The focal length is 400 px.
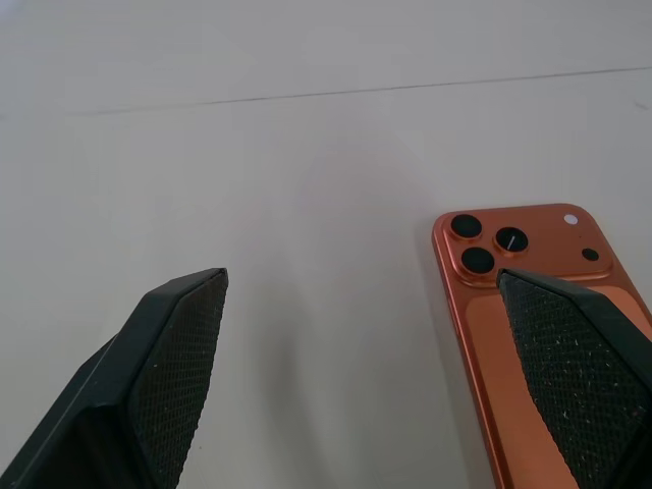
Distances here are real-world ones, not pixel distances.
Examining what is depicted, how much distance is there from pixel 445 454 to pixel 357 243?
9.2 centimetres

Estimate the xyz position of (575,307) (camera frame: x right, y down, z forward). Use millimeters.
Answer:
(45, 11, 71)

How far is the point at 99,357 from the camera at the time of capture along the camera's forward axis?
0.063 m

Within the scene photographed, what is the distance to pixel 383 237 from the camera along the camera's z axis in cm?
18.8

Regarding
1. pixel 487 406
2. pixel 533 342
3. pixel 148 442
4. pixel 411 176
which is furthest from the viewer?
pixel 411 176

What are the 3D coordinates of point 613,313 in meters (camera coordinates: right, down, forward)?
(0.050, 0.012, 0.069)

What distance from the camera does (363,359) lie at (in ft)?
0.505

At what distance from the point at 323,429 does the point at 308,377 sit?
0.019m

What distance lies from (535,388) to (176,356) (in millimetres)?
73

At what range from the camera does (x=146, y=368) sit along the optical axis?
0.196 ft

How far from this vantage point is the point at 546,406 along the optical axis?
8.0 cm

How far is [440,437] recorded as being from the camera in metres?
0.137

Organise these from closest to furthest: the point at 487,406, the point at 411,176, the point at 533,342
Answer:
1. the point at 533,342
2. the point at 487,406
3. the point at 411,176

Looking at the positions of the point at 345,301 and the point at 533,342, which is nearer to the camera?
the point at 533,342

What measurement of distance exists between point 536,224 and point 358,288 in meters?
0.085

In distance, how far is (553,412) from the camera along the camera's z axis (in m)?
0.077

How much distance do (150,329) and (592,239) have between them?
18.0 centimetres

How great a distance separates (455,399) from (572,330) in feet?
0.276

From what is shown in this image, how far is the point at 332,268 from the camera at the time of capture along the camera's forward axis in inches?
7.00

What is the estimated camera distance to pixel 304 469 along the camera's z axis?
0.131 m

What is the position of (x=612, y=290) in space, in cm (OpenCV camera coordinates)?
(11.6, 1.8, 16.1)

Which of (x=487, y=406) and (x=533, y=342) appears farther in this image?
(x=487, y=406)
